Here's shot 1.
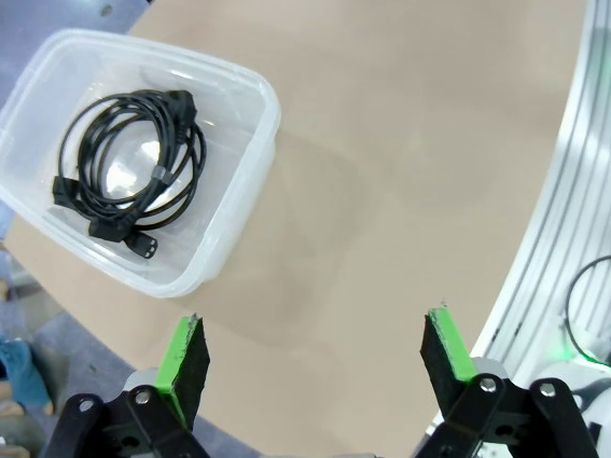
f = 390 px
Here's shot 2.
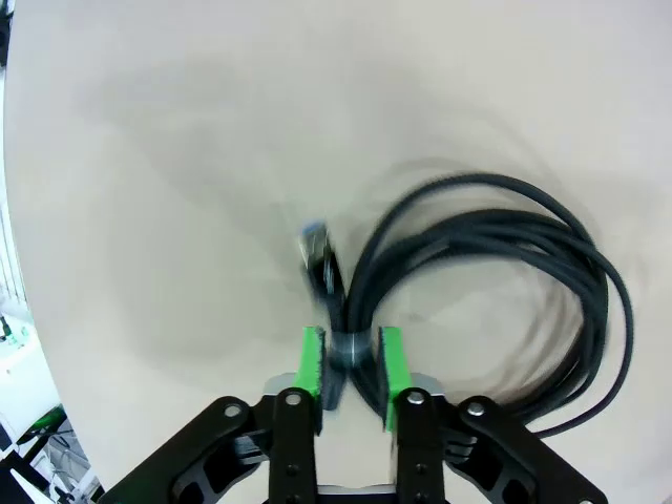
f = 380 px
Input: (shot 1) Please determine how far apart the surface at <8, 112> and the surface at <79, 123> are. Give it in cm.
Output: 10.7cm
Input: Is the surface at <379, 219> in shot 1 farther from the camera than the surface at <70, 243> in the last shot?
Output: yes
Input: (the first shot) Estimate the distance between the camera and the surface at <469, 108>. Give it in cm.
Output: 41.8cm
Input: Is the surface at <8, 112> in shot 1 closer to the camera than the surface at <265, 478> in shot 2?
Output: no
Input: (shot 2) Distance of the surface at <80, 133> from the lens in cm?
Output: 16.2cm
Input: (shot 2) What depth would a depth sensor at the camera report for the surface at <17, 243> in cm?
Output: 20.9cm
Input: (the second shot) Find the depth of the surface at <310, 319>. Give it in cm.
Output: 17.9cm
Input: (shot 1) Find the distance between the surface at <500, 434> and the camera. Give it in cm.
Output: 9.0cm
